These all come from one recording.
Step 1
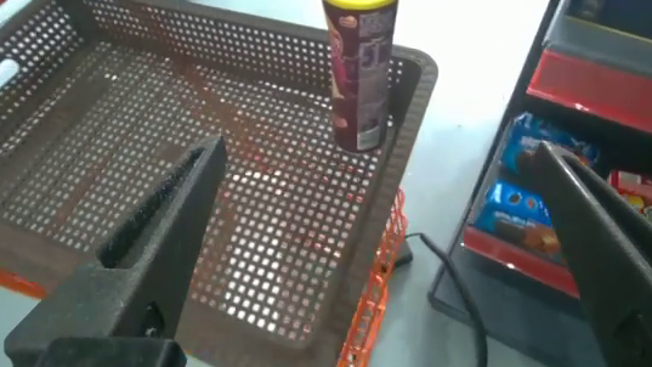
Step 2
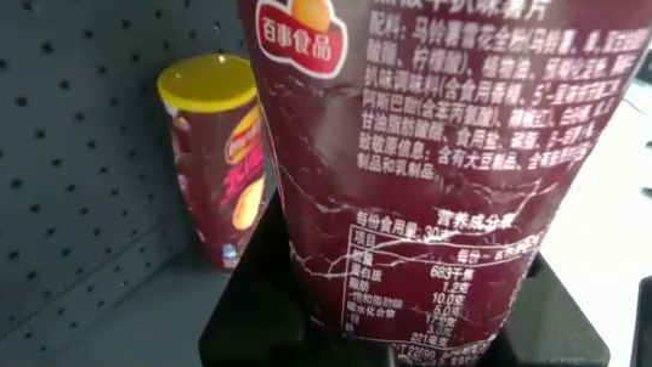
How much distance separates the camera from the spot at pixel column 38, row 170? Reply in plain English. Somewhere near 25.4 cm.
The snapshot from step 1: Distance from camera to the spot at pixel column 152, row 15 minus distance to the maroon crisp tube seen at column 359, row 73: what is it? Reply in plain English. It's 19.6 cm deeper.
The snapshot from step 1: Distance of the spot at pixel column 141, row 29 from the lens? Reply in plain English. Somewhere near 56.4 cm.
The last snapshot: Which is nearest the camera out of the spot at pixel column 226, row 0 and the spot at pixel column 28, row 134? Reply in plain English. The nearer one is the spot at pixel column 28, row 134.
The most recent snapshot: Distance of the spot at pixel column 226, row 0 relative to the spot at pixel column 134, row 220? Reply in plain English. I'd say 19.0 cm.
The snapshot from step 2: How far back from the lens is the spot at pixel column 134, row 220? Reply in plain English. It's roughly 33.2 cm from the lens.
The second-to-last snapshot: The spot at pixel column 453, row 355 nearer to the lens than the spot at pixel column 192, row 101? Nope.
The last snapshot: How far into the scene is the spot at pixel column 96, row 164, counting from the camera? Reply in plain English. I'd say 28.3 cm.
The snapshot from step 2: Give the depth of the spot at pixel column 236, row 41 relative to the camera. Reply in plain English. Depth: 33.0 cm.
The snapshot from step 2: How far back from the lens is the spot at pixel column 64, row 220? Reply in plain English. About 28.3 cm from the camera.
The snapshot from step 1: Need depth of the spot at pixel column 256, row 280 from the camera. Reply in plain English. 40.5 cm, roughly.
